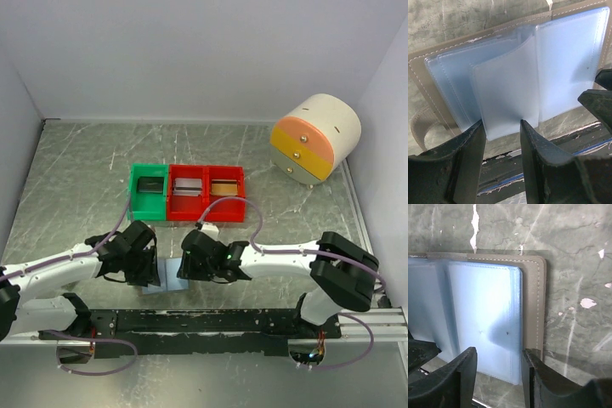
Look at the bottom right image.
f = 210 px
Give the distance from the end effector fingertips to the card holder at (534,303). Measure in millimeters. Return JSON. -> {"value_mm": 42}
